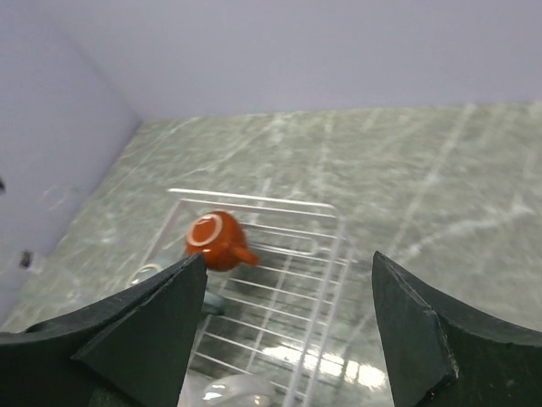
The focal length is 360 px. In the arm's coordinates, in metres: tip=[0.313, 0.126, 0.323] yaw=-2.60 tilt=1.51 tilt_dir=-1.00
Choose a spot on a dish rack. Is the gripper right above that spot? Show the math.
Dish rack: pixel (271, 334)
Going straight down, the gripper lands at: (404, 393)
Error right in the picture ≈ -0.162 m
Error up in the picture ≈ 0.081 m
Picture right, in the arm's axes = (cos(yaw), sin(yaw)) = (cos(-2.60), sin(-2.60)) = (-0.857, -0.516)
Picture up, in the arm's axes = (-sin(yaw), cos(yaw)) = (0.516, -0.857)
Move = error right · picture right + error up · picture up = -0.162 · (-0.857, -0.516) + 0.081 · (0.516, -0.857) = (0.181, 0.014) m
Target = tip + move = (0.313, 0.126) + (0.181, 0.014) = (0.494, 0.140) m
Distance to move = √(0.181² + 0.014²) = 0.182 m
Lined up (within 0.02 m)? 0.182 ≥ 0.02, so no
